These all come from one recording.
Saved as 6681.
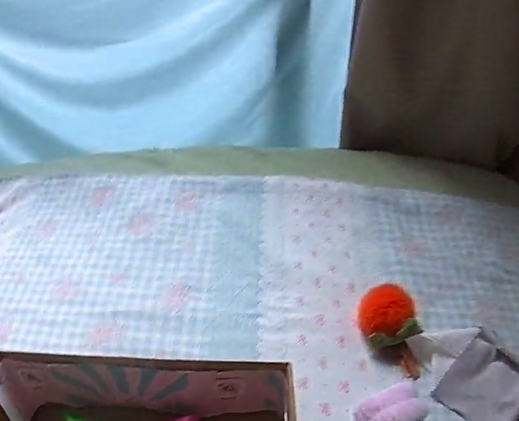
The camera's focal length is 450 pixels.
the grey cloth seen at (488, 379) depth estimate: 471 mm
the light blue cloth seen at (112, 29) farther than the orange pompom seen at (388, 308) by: 432 mm
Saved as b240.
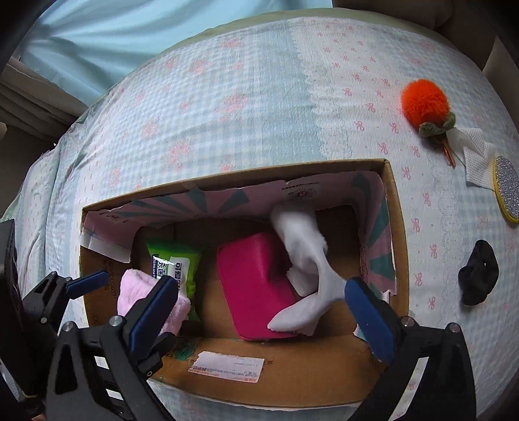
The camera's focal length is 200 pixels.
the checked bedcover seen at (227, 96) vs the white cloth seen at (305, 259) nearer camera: the white cloth
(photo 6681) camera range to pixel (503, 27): 658 mm
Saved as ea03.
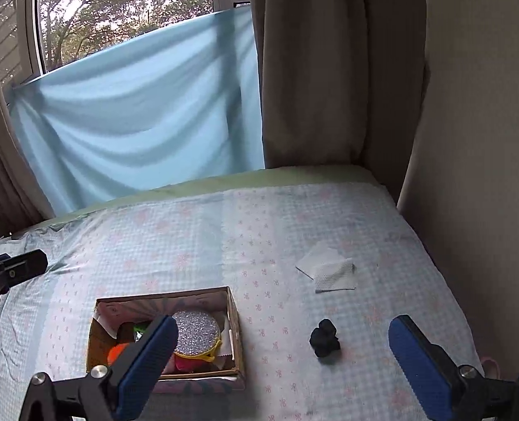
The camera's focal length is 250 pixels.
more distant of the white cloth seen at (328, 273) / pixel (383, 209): pixel (383, 209)
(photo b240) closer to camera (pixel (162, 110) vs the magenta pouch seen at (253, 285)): the magenta pouch seen at (253, 285)
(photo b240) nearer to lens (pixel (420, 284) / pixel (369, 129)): pixel (420, 284)
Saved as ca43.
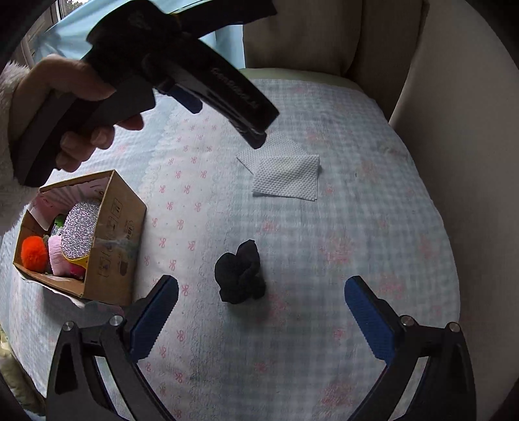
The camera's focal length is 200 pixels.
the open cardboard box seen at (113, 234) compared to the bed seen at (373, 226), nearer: the open cardboard box
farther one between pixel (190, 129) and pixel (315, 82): pixel (315, 82)
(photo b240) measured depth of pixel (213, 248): 222 mm
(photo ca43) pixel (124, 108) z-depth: 91 mm
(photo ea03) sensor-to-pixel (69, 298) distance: 575 mm
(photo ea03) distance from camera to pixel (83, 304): 556 mm
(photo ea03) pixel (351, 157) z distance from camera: 909 mm
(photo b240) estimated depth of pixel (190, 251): 209 mm
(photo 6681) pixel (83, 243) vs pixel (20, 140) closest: pixel (83, 243)
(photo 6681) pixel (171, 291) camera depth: 593 mm
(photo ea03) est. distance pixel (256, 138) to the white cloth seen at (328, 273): 712 mm
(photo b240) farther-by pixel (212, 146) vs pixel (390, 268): 148 mm
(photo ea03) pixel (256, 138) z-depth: 1070 mm
